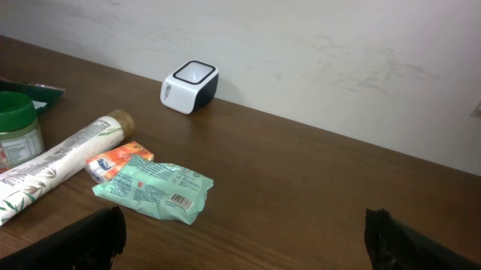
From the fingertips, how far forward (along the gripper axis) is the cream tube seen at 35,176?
~15.6 centimeters

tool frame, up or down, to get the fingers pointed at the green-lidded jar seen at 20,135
down

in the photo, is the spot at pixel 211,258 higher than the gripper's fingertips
nope

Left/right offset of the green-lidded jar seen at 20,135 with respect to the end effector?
left: 27.4 centimeters

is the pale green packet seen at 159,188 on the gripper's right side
nope

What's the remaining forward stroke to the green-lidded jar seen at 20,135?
~20.1 centimeters

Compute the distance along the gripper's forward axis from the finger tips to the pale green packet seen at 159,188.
~16.4 centimeters

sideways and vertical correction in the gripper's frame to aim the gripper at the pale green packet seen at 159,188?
left: 9.5 centimeters, down: 10.8 centimeters

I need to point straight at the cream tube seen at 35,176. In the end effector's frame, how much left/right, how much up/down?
left: 23.1 centimeters, down: 8.7 centimeters

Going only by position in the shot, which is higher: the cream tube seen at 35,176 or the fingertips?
the cream tube seen at 35,176

